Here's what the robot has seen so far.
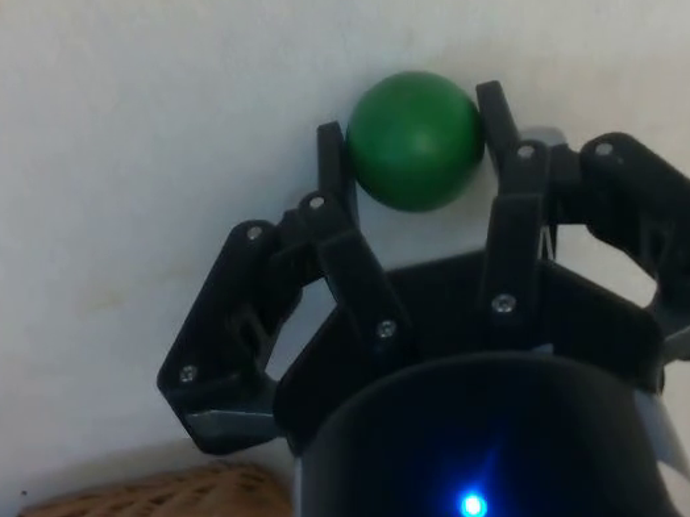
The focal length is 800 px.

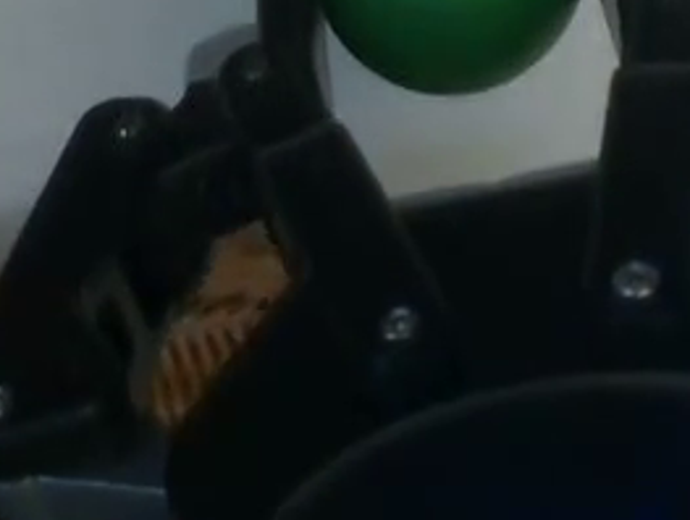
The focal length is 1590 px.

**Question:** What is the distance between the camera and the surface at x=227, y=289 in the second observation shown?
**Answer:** Around 359 mm

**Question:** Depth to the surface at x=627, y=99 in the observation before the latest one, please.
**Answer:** Around 270 mm

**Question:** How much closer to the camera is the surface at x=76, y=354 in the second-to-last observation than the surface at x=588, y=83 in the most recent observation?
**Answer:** 67 mm

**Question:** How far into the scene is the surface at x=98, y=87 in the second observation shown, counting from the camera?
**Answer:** Around 402 mm

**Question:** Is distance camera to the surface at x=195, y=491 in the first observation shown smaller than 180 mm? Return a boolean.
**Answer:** False

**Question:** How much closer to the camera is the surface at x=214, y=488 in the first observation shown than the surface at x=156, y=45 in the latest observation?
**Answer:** 69 mm

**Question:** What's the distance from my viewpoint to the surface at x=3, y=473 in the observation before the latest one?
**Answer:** Around 361 mm

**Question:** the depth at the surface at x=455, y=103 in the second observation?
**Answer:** Around 399 mm

